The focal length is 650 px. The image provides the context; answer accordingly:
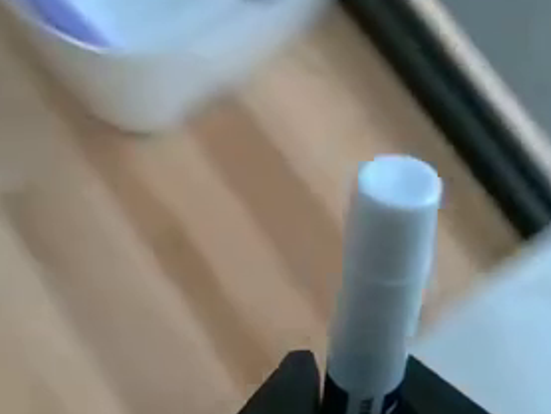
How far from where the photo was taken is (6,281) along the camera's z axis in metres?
0.260

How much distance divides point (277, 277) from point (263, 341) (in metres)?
0.028

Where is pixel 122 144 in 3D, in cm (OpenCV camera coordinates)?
(-6.6, -2.7, 28.3)

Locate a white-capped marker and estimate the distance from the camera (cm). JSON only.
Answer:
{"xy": [376, 313], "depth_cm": 7.7}

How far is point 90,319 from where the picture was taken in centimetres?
25.9

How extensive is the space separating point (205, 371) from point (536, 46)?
129.3 centimetres

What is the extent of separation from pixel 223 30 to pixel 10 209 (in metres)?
0.115

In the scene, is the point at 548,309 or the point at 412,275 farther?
the point at 548,309

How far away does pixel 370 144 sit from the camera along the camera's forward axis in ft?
0.971

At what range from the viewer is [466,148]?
291 mm

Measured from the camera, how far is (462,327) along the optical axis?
0.269m

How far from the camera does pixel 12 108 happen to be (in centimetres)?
28.3

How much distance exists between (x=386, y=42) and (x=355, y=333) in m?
0.243

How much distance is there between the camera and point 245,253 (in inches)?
10.79

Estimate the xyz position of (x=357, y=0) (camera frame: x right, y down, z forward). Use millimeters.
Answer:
(38, -95, 305)

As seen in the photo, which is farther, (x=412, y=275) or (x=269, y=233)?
(x=269, y=233)

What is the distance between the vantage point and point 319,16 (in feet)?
1.027

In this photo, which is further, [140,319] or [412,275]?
[140,319]
